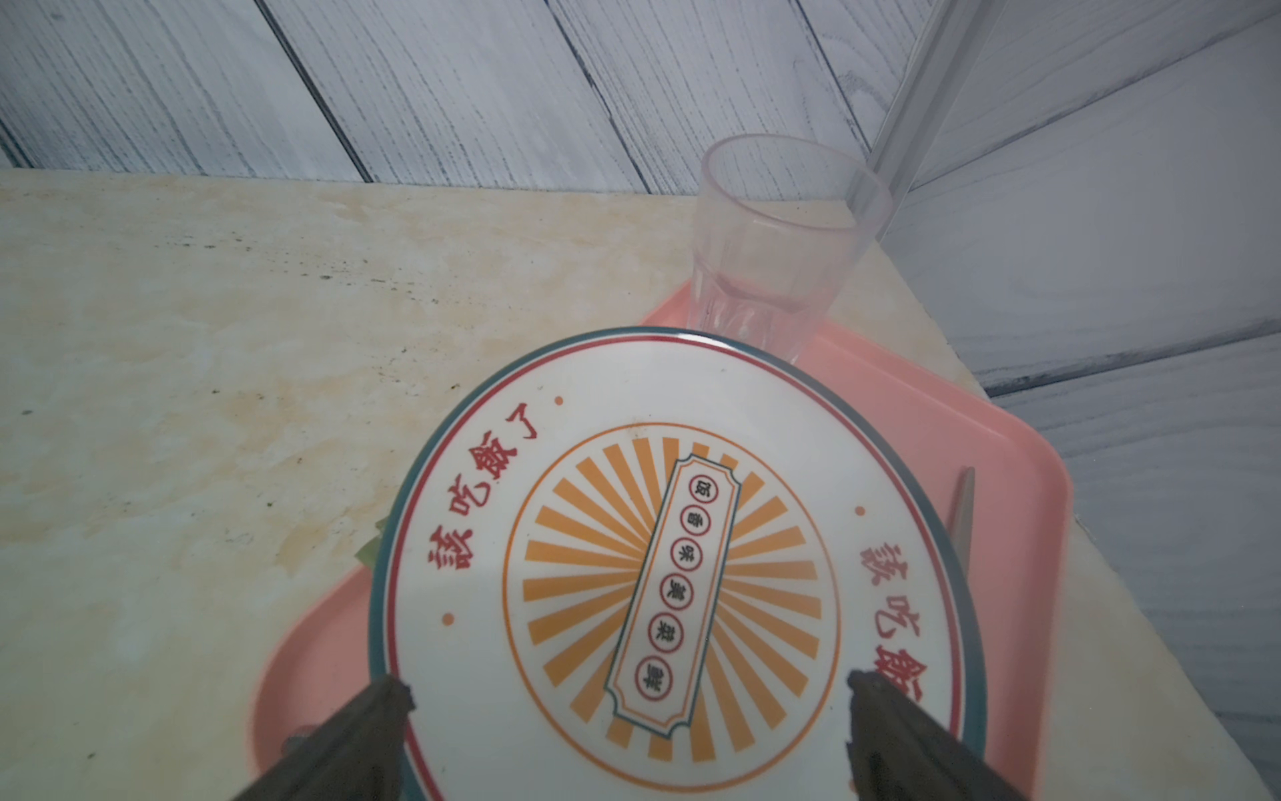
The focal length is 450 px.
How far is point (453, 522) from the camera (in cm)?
15.7
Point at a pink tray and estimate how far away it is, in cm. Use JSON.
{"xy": [945, 429], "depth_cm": 24.3}
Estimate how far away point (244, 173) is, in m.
0.355
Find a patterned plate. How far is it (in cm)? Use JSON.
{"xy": [664, 541], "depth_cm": 17.4}
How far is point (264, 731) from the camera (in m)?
0.137
